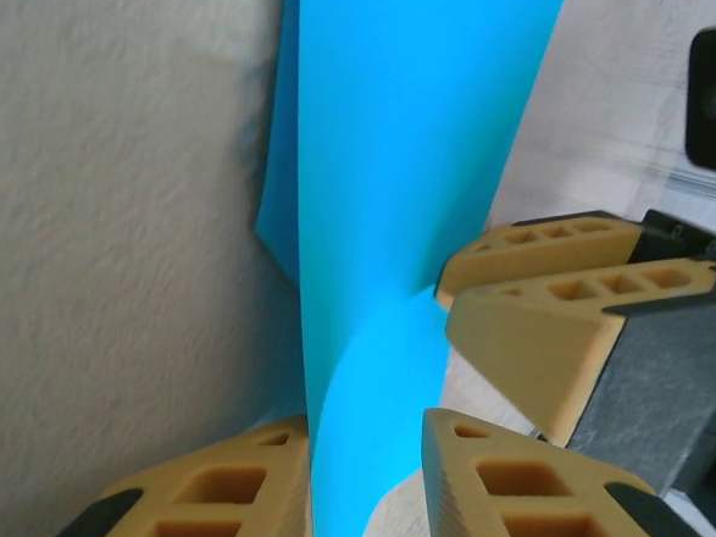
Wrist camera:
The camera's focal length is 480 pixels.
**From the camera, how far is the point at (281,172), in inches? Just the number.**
3.0

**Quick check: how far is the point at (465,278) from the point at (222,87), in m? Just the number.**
0.097

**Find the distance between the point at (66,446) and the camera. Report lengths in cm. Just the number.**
6.7

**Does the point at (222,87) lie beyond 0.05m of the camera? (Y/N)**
Y

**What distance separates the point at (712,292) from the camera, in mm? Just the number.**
105

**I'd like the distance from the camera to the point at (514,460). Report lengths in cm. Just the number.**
7.1

